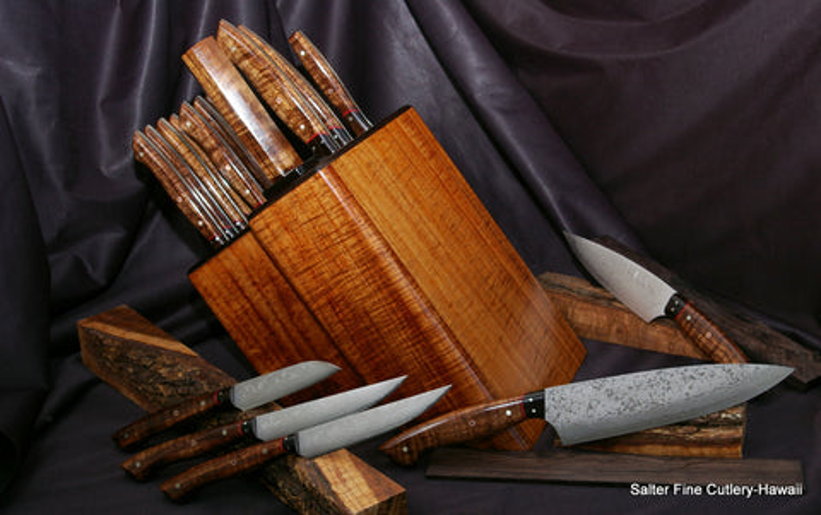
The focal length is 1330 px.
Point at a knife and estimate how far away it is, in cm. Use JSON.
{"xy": [599, 408], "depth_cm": 99.8}
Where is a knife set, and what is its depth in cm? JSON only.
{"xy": [349, 235], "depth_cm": 107.8}
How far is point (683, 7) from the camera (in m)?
1.251
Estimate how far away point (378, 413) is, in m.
1.006
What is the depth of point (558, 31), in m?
1.342
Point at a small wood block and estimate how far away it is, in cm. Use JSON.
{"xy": [613, 467], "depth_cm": 101.5}
